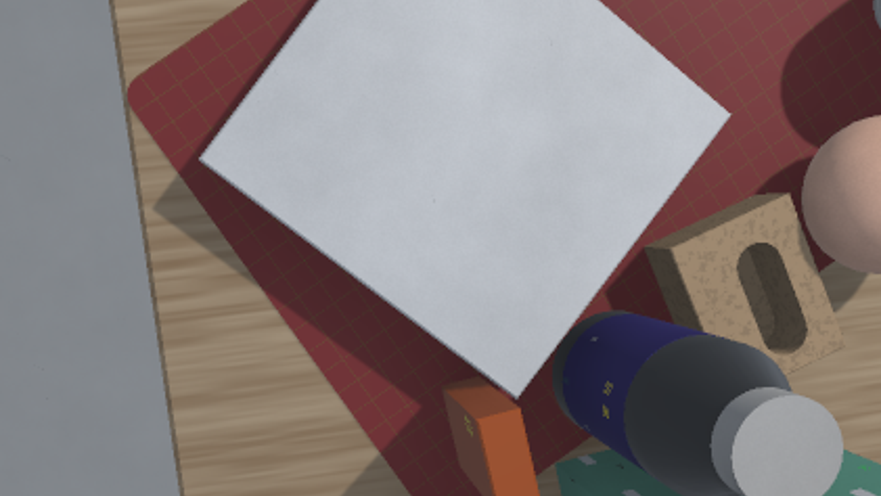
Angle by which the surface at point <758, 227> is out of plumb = 90 deg
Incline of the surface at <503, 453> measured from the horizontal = 0 deg
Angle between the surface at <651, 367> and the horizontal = 89 deg
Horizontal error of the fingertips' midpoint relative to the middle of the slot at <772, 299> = 159 mm
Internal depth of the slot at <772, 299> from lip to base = 26 mm
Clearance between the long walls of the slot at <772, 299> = 18 mm
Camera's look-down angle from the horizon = 81 deg
